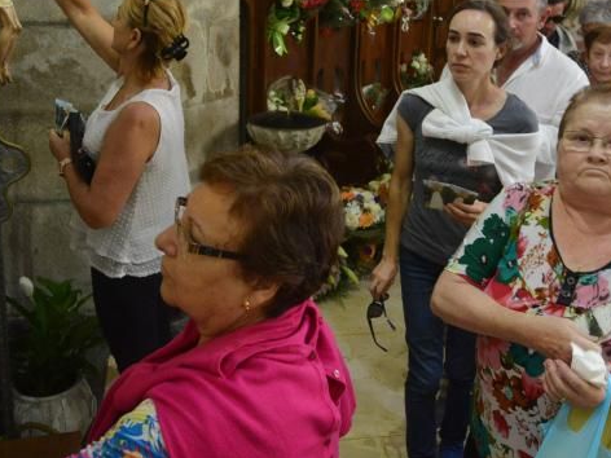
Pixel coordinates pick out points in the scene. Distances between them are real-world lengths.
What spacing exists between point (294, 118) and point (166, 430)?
3491 millimetres

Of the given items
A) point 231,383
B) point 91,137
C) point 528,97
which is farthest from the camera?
point 528,97

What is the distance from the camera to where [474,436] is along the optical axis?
2.06m

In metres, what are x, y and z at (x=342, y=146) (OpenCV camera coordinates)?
(0.25, -0.57, 5.41)

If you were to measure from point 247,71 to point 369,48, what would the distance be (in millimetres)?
1172

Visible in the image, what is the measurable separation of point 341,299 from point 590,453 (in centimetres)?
295

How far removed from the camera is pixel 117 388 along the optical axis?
4.22ft

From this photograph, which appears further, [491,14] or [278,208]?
[491,14]

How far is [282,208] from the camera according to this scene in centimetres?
118

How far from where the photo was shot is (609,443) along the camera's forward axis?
1.68m

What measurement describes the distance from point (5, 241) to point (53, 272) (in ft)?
0.77

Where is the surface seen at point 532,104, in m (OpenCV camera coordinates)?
(0.83, -0.47, 2.97)

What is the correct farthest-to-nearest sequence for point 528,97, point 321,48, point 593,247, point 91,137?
point 321,48
point 528,97
point 91,137
point 593,247

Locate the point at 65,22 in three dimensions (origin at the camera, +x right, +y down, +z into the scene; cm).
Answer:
(-93, -80, 290)

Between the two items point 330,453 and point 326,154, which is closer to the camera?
point 330,453

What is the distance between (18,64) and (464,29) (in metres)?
1.67

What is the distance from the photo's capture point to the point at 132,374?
1.26 meters

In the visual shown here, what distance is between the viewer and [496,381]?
1.89 metres

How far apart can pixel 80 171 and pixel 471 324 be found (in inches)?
46.6

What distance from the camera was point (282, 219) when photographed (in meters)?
1.18

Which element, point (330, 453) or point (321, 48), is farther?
point (321, 48)

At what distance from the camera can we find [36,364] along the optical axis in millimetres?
2696

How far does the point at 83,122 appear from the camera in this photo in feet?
7.74
